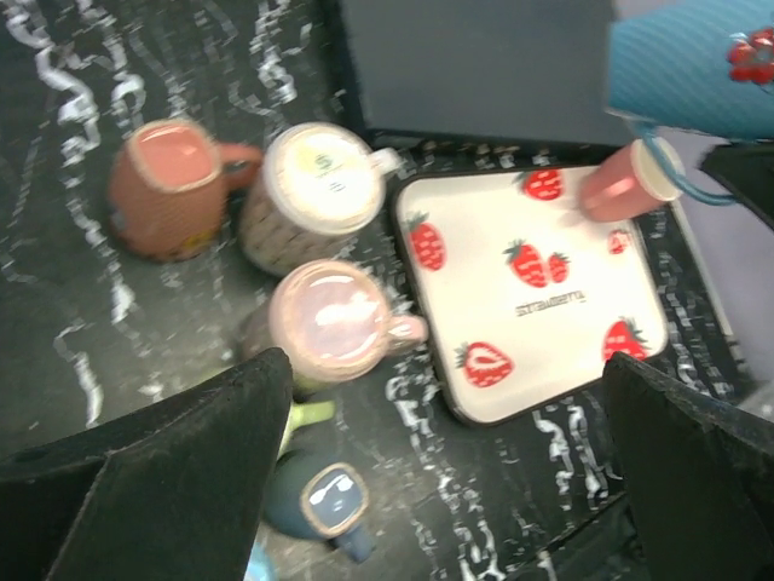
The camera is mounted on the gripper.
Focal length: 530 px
the light blue mug near 717,61 distance to camera:
263 mm
lens-to-brown mug near 173,182 distance:
330 mm
end effector lateral offset to the light blue mug near 717,61:
right: 136 mm
lateral correction for the brown mug near 173,182:
left
